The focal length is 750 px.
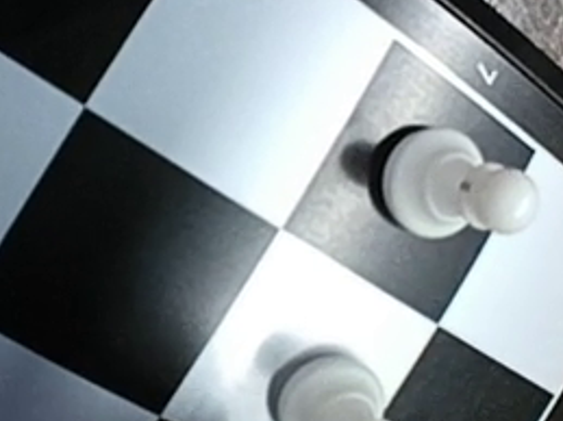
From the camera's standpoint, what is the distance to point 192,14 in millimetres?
94

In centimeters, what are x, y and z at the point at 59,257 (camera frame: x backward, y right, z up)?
(-9.3, -2.8, -0.6)

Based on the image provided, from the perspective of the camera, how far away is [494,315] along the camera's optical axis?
0.118 meters

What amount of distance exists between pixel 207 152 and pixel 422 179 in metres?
0.030

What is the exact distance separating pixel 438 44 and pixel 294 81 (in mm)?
23

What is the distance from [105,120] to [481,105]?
56 millimetres

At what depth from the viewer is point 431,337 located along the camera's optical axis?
115 millimetres

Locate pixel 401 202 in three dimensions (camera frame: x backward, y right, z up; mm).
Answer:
(-103, 17, 1)

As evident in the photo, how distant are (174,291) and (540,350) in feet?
0.213

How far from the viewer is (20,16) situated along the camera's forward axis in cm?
8.6

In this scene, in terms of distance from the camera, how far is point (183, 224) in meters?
0.098

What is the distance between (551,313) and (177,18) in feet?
0.260

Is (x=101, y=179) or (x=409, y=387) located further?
(x=409, y=387)

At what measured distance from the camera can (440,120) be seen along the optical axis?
0.356 feet

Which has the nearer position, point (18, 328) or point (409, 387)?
point (18, 328)

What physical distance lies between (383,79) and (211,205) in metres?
0.030

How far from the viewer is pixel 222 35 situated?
0.314 feet

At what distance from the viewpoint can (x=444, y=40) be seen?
107mm

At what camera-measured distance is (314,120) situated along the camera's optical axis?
102 millimetres

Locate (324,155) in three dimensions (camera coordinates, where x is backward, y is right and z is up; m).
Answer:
(-0.103, 0.006, 0.008)
